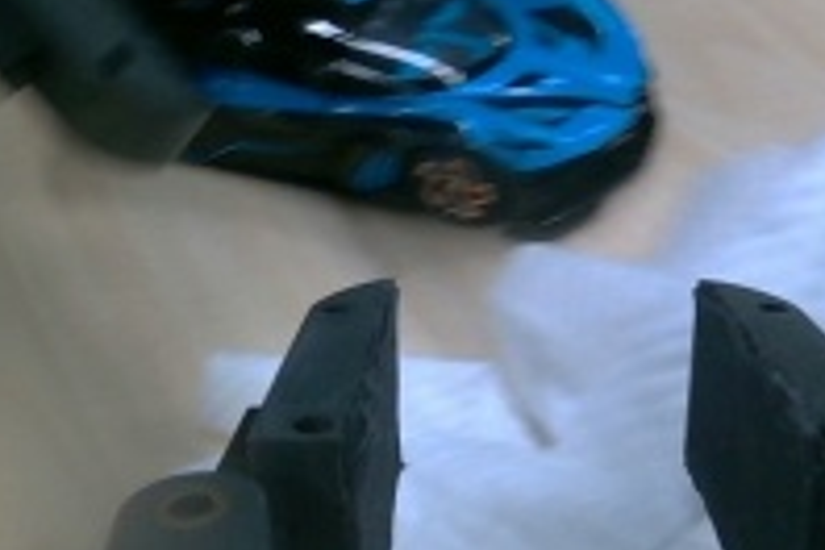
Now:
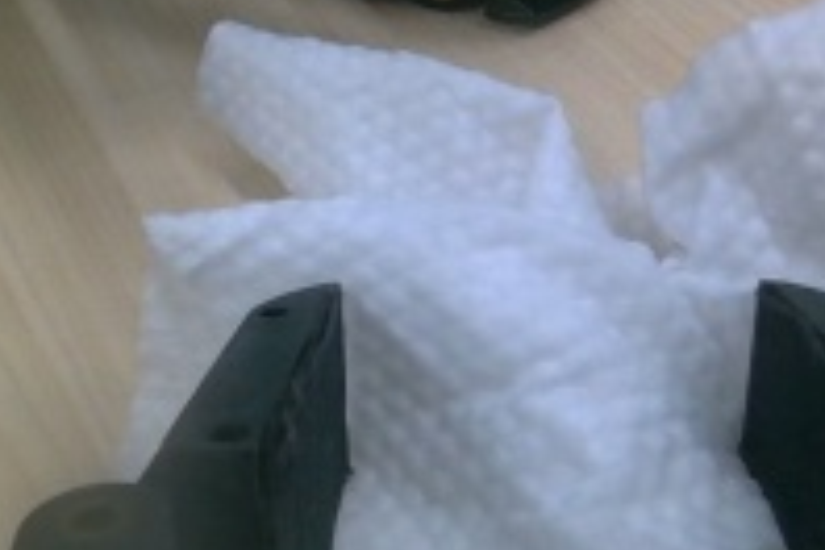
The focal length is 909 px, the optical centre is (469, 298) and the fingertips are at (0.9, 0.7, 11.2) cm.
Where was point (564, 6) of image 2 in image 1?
[568, 225]
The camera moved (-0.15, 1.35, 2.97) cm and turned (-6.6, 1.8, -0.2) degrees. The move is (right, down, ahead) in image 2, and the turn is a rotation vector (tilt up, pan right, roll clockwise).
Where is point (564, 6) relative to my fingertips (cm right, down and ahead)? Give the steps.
Same point in image 1: (568, 225)
Lens distortion: small
With the camera's turn undone = (568, 225) rotated by (6.6, -1.8, 0.2) degrees = (541, 119)
Shift in y = 119 - 6 = 113 px
Pixels from centre = 119 - 298 = -179 px
Depth = (focal length * move down - pixels from centre * move ahead) / shift = (909 * 1.35 - (-179) * 2.97) / 113 = (1227.15 - (-531.63)) / 113 = 1758.78 / 113 = 15.6 cm
Right of the camera = (x - centre x) * depth / focal length = (564 - 469) * 15.6 / 909 = 1.6 cm
Down from the camera = (y - centre y) * depth / focal length = (6 - 298) * 15.6 / 909 = -5.0 cm
From the fingertips = (right, down, depth) - fingertips = (1.6, -5.0, 15.6) - (0.9, 0.7, 11.2) = (0.7, -5.7, 4.4) cm
Between the fingers? no
